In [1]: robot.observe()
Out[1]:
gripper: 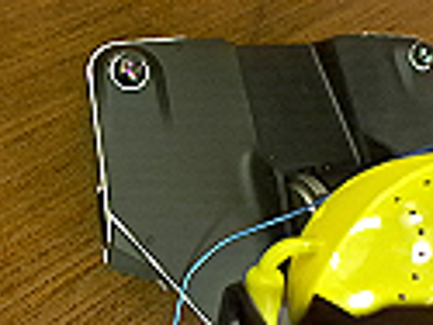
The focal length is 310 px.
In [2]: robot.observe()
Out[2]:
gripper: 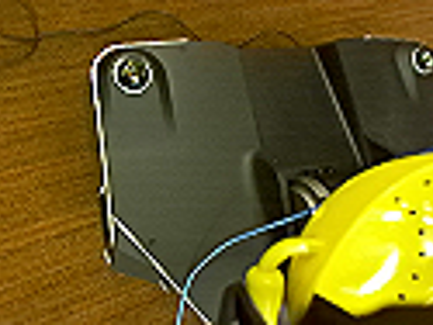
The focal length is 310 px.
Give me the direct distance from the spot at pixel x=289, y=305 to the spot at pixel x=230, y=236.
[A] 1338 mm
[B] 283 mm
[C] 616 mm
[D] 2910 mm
[B] 283 mm
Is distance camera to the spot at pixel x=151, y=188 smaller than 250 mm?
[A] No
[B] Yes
[A] No
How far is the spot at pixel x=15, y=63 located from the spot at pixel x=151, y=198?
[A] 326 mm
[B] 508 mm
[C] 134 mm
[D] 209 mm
[B] 508 mm
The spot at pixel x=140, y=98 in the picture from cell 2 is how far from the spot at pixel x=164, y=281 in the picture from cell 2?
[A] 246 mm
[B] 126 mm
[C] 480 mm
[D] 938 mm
[A] 246 mm
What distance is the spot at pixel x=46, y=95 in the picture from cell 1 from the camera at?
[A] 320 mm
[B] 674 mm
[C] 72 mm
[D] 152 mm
[B] 674 mm
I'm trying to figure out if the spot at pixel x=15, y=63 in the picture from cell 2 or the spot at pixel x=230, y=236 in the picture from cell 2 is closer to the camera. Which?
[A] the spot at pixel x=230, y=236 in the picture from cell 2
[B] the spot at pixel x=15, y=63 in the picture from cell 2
[A] the spot at pixel x=230, y=236 in the picture from cell 2
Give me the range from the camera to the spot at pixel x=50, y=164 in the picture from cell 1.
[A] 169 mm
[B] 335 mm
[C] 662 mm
[C] 662 mm
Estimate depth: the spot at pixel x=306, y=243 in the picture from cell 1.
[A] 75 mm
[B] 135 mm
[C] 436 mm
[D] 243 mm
[B] 135 mm
